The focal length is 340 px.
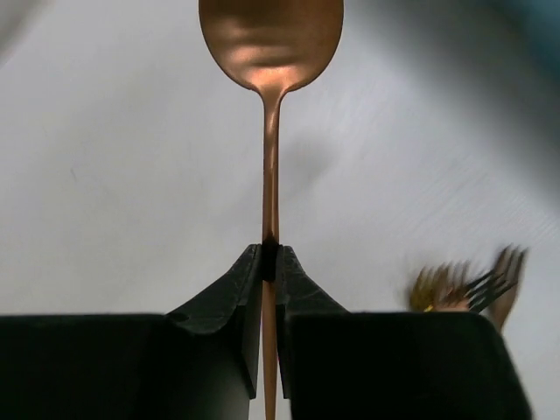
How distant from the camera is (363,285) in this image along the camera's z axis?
0.301 metres

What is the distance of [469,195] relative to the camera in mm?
286

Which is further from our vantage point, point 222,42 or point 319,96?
point 319,96

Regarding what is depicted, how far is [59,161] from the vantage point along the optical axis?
329 millimetres

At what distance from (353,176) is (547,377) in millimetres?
236

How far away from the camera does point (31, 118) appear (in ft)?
1.082

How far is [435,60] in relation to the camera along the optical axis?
28.3 cm

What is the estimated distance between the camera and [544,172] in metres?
0.278

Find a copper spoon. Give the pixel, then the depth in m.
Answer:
(269, 131), 0.125 m

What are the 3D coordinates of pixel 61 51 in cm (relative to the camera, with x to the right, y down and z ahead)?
(-21.0, -15.6, 32.2)

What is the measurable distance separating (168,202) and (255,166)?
0.089 meters

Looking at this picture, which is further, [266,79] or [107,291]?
[107,291]

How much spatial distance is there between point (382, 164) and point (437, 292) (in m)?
0.119

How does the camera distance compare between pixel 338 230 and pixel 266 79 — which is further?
pixel 338 230

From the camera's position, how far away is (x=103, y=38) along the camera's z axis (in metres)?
0.316

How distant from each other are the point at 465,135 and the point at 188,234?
0.257 meters

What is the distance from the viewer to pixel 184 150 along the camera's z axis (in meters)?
0.313

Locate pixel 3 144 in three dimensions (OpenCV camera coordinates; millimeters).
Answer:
(-277, -69, 335)
